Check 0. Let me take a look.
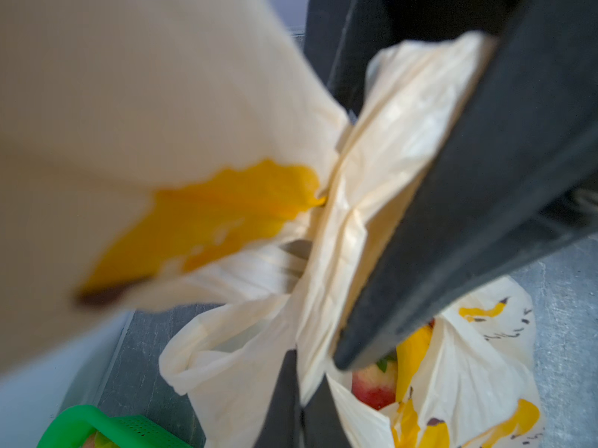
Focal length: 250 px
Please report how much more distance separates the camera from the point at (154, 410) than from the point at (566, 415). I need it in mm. 135mm
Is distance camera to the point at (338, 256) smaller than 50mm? Nope
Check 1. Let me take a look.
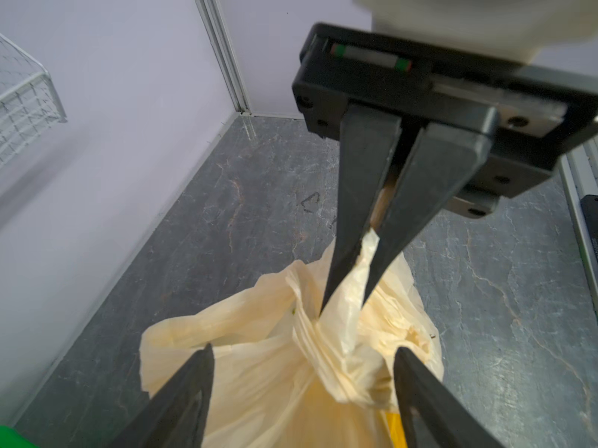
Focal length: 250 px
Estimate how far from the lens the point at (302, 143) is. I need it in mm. 588mm
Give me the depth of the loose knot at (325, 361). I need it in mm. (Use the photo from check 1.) 85mm
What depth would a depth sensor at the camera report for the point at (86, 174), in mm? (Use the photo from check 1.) 414mm
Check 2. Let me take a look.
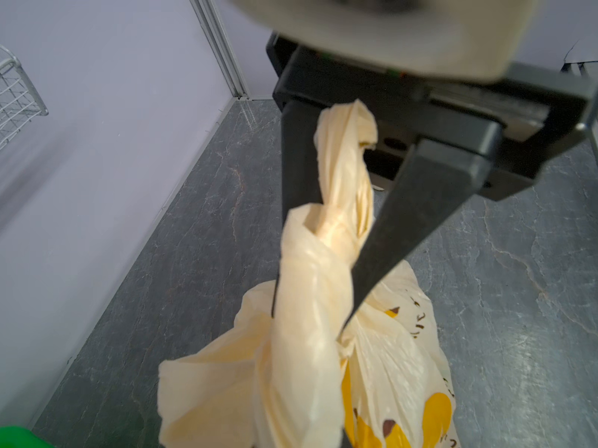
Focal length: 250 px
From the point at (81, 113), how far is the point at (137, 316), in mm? 317mm
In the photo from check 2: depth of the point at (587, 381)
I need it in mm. 260mm
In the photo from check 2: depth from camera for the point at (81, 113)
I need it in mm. 393mm
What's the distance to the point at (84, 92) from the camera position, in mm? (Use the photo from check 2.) 393mm
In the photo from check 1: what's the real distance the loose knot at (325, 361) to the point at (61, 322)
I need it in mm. 531mm
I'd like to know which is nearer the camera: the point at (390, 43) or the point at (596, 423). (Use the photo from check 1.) The point at (390, 43)
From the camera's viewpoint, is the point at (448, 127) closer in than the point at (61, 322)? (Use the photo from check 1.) Yep
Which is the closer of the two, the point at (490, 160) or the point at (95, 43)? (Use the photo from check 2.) The point at (490, 160)
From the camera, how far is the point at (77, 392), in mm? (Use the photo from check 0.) 412mm
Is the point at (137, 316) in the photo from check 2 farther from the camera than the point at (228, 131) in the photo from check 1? Nope
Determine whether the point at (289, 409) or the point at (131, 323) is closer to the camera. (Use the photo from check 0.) The point at (289, 409)
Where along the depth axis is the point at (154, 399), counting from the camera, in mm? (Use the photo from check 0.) 387mm
